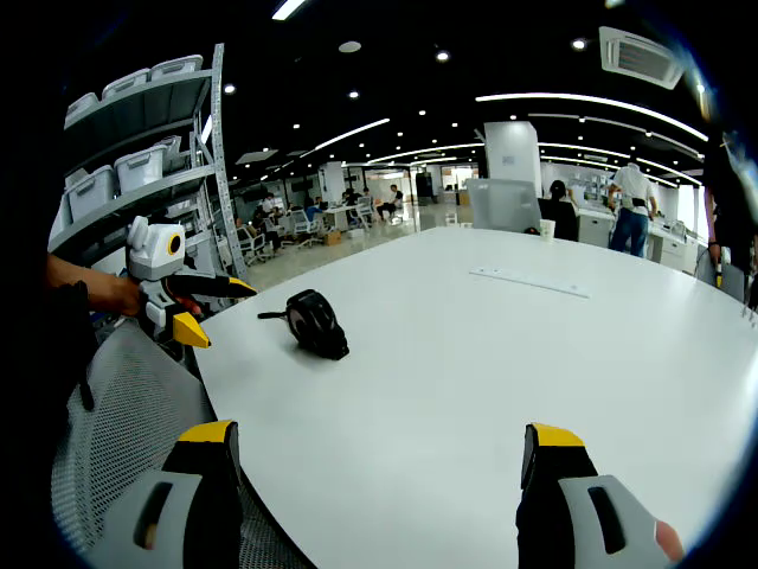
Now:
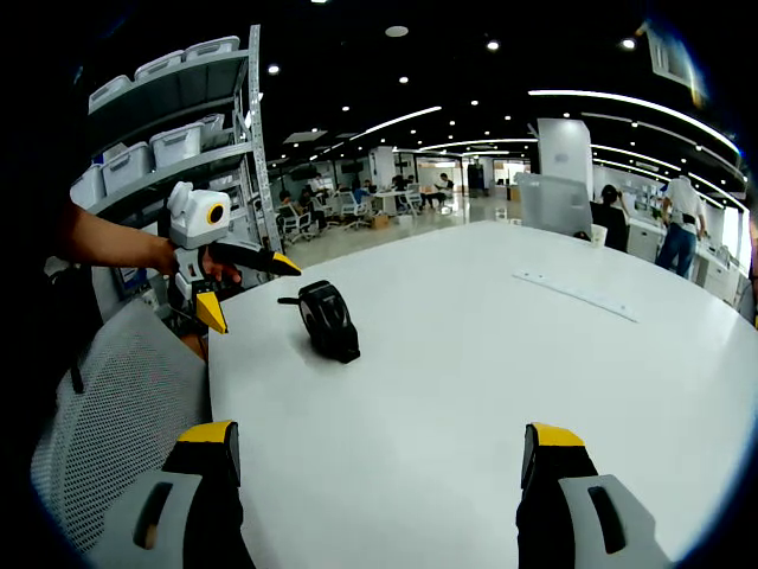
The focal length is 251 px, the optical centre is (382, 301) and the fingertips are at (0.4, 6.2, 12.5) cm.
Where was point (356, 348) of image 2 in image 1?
[346, 345]
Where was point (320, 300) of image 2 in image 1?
[310, 306]
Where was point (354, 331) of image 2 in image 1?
[341, 331]
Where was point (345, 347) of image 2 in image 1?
[335, 347]
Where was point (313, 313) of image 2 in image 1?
[304, 318]
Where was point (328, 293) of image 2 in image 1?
[316, 299]
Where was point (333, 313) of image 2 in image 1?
[323, 315]
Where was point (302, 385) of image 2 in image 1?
[295, 388]
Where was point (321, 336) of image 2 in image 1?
[312, 339]
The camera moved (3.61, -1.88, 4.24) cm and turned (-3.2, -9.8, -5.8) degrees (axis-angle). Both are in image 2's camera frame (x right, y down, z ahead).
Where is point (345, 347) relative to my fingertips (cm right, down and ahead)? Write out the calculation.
In image 1: (335, 347)
Lens distortion: small
Without the rotation = (335, 347) rotated by (3.2, 9.8, 5.8) degrees = (375, 329)
Parallax in x = 375 - 345 = 30 px
Pixels from centre = 375 - 382 = -7 px
Depth = (focal length * move right - pixels from centre * move ahead) / parallax = (251 * 3.61 - (-7) * 4.24) / 30 = (906.11 - (-29.68)) / 30 = 935.79 / 30 = 31.2 cm
Right of the camera ≈ -4.8 cm
Down from the camera ≈ 5.8 cm
From the fingertips = (right, down, depth) - fingertips = (-4.8, 5.8, 31.2) - (0.4, 6.2, 12.5) = (-5.2, -0.4, 18.7) cm
Between the fingers? no
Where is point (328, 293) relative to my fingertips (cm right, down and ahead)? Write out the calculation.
In image 1: (316, 299)
Lens distortion: small
Without the rotation = (316, 299) rotated by (3.2, 9.8, 5.8) degrees = (361, 281)
Parallax in x = 361 - 328 = 33 px
Pixels from centre = 361 - 382 = -21 px
Depth = (focal length * move right - pixels from centre * move ahead) / parallax = (251 * 3.61 - (-21) * 4.24) / 33 = (906.11 - (-89.04)) / 33 = 995.15 / 33 = 30.2 cm
Right of the camera = (x - centre x) * depth / focal length = (328 - 382) * 30.2 / 251 = -6.5 cm
Down from the camera = (y - centre y) * depth / focal length = (293 - 301) * 30.2 / 251 = -1.0 cm
From the fingertips = (right, down, depth) - fingertips = (-6.5, -1.0, 30.2) - (0.4, 6.2, 12.5) = (-6.9, -7.2, 17.7) cm
Between the fingers? no
